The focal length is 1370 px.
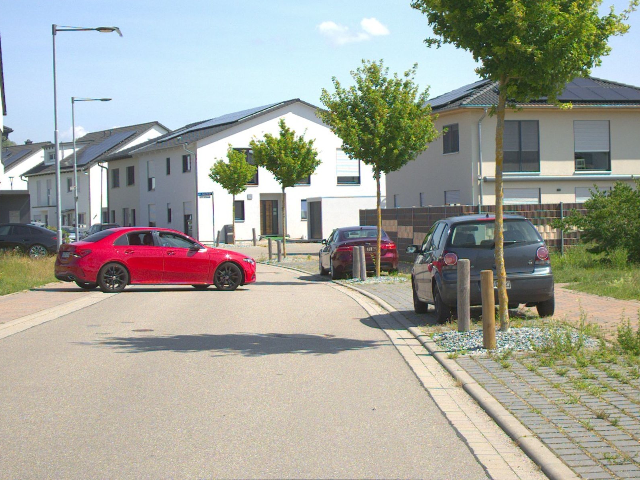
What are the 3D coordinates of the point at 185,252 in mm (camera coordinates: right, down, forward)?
(-2959, 269, 30114)

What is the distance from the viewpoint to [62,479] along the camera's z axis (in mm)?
7874

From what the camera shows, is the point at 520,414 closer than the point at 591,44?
Yes

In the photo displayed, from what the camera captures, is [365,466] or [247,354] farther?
[247,354]

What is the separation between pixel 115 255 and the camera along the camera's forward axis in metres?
29.4

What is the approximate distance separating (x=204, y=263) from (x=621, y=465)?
22591 mm

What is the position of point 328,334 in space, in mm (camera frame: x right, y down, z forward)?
(110, 1214, 17676)

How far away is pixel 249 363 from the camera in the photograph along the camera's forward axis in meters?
14.2

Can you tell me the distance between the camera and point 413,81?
1375 inches

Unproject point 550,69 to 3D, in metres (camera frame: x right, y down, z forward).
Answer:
(2.53, -1.86, 15.05)

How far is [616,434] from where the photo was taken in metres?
9.34

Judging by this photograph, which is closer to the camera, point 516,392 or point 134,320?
point 516,392

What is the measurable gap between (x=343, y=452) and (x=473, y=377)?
160 inches

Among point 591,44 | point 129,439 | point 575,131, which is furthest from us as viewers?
point 575,131

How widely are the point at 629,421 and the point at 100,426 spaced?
3.81 meters

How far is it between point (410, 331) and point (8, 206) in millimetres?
37107

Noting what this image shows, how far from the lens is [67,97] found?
3458 cm

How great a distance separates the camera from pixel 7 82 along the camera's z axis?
51795mm

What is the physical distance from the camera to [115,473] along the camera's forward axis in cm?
816

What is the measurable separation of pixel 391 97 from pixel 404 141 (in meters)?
1.24

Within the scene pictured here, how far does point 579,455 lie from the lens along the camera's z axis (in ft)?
27.9

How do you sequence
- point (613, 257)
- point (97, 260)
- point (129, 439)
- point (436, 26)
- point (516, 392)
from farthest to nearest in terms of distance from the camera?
1. point (613, 257)
2. point (97, 260)
3. point (436, 26)
4. point (516, 392)
5. point (129, 439)

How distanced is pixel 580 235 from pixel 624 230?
5621mm
